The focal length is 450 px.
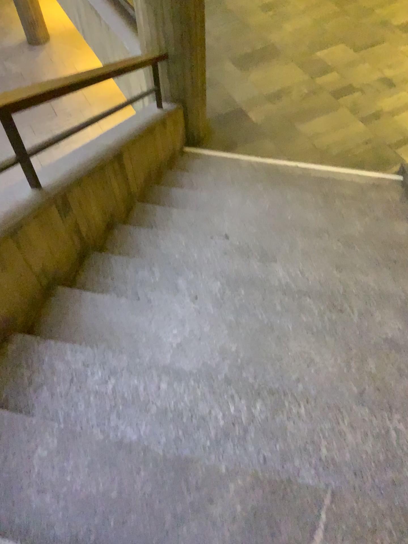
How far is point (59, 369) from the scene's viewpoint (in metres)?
1.67

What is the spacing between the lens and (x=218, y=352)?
73.0 inches

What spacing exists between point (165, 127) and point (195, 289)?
5.87 ft

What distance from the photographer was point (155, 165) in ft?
10.9

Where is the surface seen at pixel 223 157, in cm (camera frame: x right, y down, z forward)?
(19, -101, 416)

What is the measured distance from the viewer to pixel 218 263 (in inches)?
97.7

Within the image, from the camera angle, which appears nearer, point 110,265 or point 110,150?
point 110,265

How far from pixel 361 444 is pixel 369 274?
122 cm

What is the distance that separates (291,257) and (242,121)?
2.46 meters

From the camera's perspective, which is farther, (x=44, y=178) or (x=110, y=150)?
(x=110, y=150)

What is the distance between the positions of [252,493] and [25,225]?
126 centimetres

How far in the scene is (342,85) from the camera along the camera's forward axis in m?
4.92

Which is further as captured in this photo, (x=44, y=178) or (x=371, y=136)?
(x=371, y=136)

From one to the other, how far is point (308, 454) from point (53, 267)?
1.31 m

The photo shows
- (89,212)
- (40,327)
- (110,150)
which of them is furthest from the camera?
(110,150)

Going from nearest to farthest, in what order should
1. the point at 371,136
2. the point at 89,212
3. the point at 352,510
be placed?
the point at 352,510 < the point at 89,212 < the point at 371,136

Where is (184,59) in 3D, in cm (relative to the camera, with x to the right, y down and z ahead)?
(-15, -168, 366)

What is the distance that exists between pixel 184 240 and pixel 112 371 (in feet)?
3.89

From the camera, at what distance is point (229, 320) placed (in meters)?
2.02

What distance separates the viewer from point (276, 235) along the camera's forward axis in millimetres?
2848

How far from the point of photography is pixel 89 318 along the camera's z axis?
1.98 metres

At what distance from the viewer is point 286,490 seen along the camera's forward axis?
4.37 ft

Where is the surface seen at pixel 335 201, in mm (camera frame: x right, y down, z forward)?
(1009, -491, 3426)
